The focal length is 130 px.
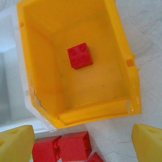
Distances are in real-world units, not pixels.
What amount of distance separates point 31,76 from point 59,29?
0.395ft

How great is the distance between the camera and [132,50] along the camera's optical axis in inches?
8.02

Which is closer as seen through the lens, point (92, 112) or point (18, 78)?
point (92, 112)

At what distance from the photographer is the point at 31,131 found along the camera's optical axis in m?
0.088

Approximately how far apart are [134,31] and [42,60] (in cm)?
14.7

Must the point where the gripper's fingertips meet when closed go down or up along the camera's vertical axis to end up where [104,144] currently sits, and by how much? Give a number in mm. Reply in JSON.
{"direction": "down", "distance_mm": 63}

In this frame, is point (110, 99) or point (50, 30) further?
point (50, 30)

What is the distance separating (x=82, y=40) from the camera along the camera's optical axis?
0.226m

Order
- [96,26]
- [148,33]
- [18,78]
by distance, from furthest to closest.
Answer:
[18,78] → [96,26] → [148,33]

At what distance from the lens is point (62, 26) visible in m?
0.234

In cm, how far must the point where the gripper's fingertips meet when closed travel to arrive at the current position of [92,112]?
8.0

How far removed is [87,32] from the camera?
225mm

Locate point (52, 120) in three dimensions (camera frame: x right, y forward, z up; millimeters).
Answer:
(-38, 176, -53)

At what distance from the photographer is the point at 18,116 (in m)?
0.252

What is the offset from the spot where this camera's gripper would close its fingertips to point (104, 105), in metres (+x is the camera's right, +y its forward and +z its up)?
(0.028, 0.073, 0.005)

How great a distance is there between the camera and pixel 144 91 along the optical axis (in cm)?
19.3

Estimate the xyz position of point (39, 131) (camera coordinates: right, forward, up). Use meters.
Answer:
(-0.063, 0.202, -0.077)

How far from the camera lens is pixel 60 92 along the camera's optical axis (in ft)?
0.690

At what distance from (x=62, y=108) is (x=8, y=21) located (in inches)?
5.93

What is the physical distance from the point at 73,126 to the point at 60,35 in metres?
0.161

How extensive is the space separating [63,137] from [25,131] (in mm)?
133

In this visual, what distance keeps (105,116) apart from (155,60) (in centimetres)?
10.9

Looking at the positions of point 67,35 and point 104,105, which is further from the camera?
point 67,35

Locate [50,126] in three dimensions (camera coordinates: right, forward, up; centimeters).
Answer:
(-4.3, 18.7, -6.4)

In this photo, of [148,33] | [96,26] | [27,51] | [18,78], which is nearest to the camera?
[27,51]

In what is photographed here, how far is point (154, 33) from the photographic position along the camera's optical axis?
196 mm

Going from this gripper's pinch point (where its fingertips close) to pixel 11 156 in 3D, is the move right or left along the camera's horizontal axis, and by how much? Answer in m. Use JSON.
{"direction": "left", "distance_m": 0.036}
